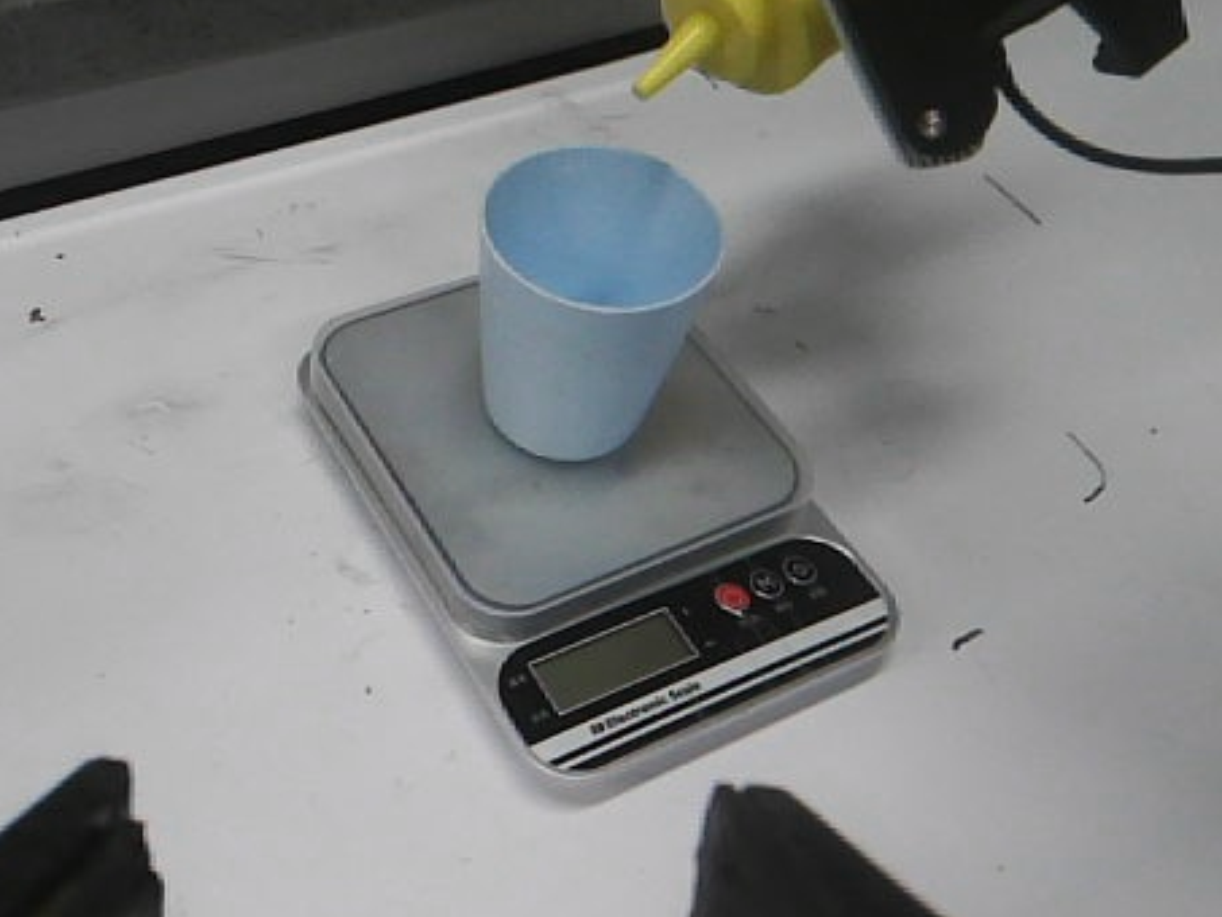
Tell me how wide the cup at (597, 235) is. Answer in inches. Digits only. 3
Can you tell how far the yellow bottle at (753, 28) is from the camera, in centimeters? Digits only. 38
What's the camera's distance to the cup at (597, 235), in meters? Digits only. 0.44
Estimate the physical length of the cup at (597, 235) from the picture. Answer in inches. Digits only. 4
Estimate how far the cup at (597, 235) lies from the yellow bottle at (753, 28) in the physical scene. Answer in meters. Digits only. 0.08
